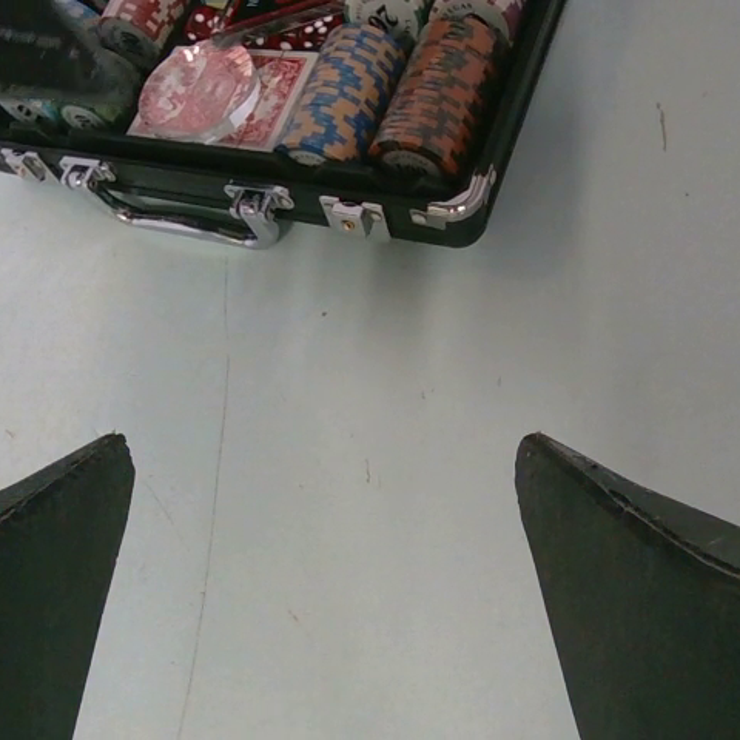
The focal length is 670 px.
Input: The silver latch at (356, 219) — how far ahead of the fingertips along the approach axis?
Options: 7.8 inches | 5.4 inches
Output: 5.4 inches
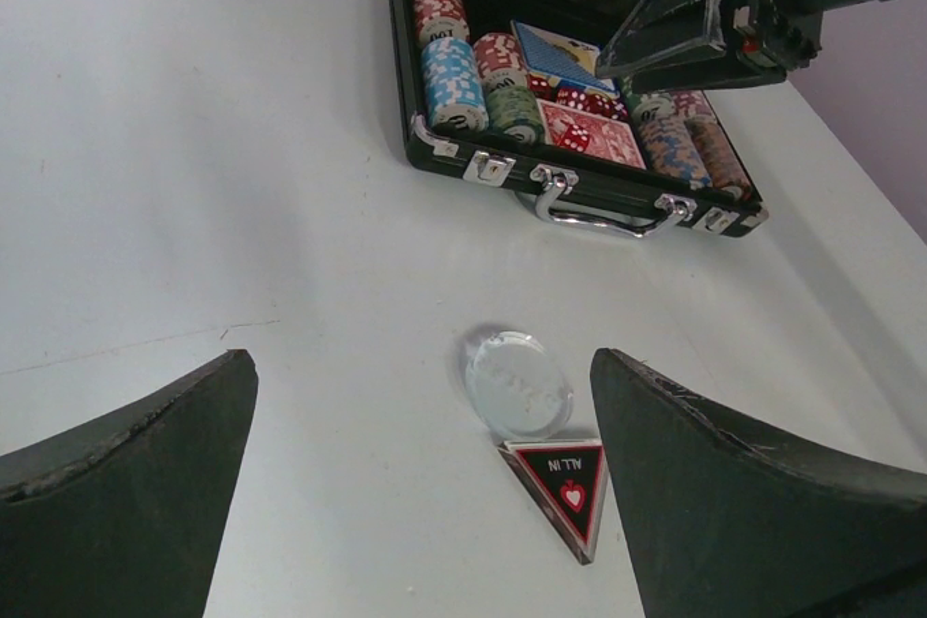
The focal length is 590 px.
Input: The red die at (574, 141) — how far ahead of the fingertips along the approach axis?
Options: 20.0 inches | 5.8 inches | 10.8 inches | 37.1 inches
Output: 10.8 inches
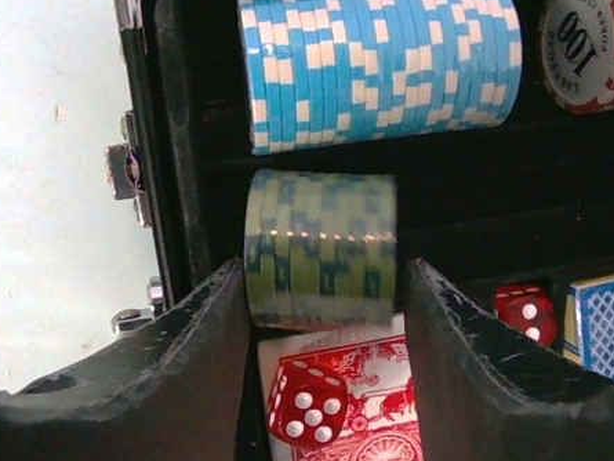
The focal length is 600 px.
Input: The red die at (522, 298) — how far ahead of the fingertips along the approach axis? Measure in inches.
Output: 0.3 inches
